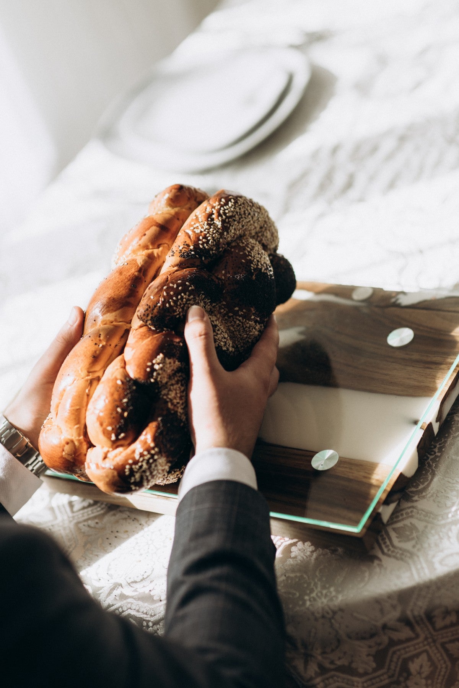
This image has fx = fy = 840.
> Please work out how wide the braided challah bread at (157, 347) is. A rough figure will do. Write numbers in words.
one hundred forty millimetres
> What's the camera's distance to the braided challah bread at (157, 347)? A rough figure will do. Write numbers in words.
seven hundred thirty millimetres
